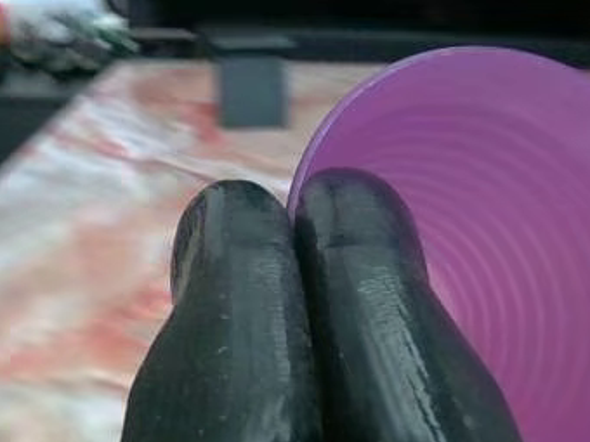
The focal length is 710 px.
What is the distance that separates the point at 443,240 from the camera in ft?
0.502

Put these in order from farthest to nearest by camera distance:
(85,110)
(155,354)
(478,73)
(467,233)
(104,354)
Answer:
(85,110) → (104,354) → (467,233) → (478,73) → (155,354)

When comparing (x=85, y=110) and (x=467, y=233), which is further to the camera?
(x=85, y=110)

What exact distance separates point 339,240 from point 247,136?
0.567 meters

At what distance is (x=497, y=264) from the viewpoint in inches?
5.90

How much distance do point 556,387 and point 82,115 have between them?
0.624 m

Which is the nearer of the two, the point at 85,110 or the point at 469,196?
the point at 469,196

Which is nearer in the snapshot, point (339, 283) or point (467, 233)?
point (339, 283)

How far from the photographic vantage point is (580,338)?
5.38 inches

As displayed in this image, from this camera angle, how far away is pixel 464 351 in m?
0.068

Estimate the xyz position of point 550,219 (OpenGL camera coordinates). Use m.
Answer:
(0.050, 0.000, -0.142)

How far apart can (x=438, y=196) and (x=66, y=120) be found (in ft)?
1.935

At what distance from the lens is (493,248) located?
0.491 ft

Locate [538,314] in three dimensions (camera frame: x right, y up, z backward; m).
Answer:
(0.048, -0.018, -0.144)

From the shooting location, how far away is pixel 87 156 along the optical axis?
0.584m

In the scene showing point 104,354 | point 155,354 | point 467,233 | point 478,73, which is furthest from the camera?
point 104,354

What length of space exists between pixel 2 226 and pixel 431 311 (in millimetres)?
455

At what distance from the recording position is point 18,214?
488 millimetres

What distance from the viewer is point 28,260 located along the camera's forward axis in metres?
0.432

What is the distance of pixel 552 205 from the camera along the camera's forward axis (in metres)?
0.141

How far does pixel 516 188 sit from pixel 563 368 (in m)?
0.035

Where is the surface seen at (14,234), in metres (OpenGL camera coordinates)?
(-0.190, -0.010, -0.462)

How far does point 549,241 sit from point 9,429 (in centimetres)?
25.2
